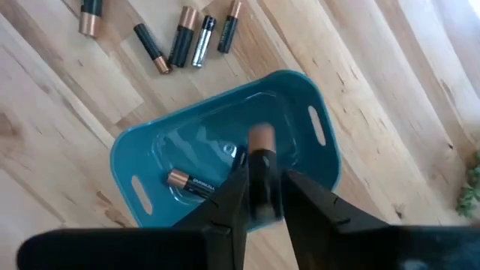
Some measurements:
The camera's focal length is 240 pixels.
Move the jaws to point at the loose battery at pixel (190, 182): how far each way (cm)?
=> 6.0 centimetres left and 6.3 centimetres down to line up with the loose battery at pixel (190, 182).
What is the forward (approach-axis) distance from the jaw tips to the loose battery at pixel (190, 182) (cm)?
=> Roughly 9.8 centimetres ahead of the tips.
